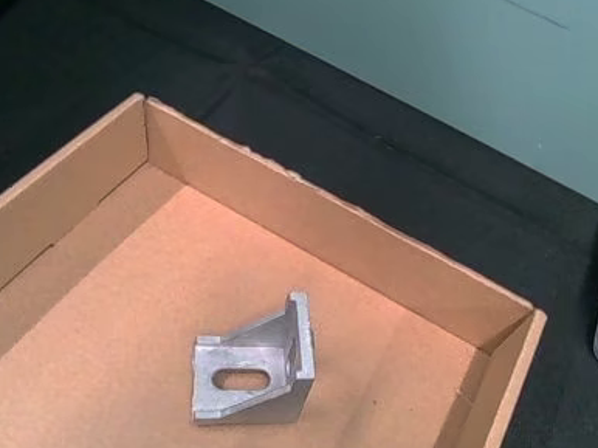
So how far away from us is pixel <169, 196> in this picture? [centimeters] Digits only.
29.6
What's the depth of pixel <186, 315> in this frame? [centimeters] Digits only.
25.6
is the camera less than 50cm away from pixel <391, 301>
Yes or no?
yes
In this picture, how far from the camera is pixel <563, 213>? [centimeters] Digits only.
33.8
